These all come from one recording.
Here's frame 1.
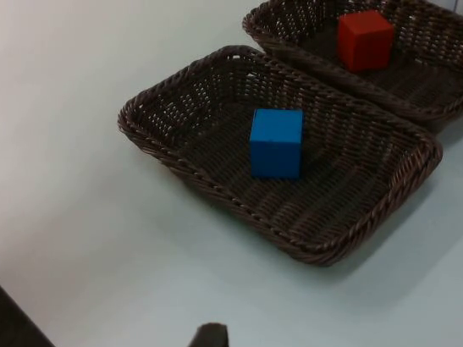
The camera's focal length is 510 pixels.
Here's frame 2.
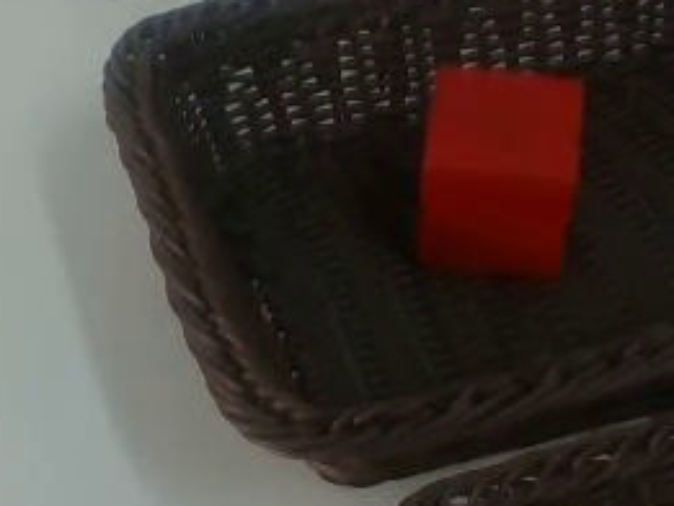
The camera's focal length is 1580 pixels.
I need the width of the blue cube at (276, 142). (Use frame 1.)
4.9 cm

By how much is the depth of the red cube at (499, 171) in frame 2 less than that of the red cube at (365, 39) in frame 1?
9.7 cm

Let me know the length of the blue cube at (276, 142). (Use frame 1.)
7.0 cm

